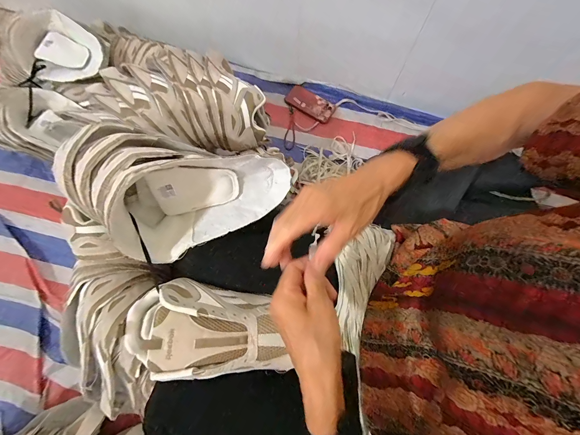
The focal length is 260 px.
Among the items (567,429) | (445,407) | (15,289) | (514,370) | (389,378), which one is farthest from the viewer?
(15,289)

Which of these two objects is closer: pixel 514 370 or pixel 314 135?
pixel 514 370

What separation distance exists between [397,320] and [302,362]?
0.163 metres

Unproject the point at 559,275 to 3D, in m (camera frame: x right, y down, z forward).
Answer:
(0.175, 0.038, 0.166)

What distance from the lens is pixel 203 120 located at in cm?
52.6

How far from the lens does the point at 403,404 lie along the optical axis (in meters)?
0.291

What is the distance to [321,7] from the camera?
0.626m

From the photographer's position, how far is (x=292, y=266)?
10.11 inches

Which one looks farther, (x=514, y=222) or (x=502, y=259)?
(x=514, y=222)

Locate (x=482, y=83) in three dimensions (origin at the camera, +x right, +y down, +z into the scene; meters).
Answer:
(0.502, -0.350, 0.665)

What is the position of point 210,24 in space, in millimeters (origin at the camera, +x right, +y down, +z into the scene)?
(-236, -571, 758)

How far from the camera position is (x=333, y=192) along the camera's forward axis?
0.744 ft

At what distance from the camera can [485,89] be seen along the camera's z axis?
676mm

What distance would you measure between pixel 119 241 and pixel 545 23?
0.869 metres

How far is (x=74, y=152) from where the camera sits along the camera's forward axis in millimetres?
346

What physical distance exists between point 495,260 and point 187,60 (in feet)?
2.040

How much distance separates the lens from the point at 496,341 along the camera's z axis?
0.196m

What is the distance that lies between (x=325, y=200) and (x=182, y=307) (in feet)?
0.763

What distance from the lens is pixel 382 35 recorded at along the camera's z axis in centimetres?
64.3

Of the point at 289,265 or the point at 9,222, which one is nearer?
the point at 289,265

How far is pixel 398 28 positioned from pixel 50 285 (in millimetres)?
1116

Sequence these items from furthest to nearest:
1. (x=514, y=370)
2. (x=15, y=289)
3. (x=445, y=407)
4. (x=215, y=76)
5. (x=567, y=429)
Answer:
1. (x=15, y=289)
2. (x=215, y=76)
3. (x=445, y=407)
4. (x=514, y=370)
5. (x=567, y=429)

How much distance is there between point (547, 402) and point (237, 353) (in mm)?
289
